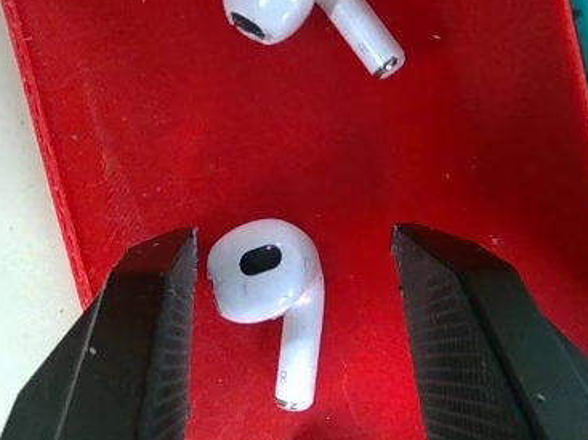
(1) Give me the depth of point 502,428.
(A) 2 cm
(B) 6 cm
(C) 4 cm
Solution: (B)
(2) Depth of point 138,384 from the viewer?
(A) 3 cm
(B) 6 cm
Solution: (B)
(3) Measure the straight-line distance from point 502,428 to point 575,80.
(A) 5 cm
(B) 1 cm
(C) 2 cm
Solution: (A)
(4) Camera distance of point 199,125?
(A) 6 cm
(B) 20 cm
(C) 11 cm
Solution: (C)
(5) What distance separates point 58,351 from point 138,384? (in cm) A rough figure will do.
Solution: 1 cm.
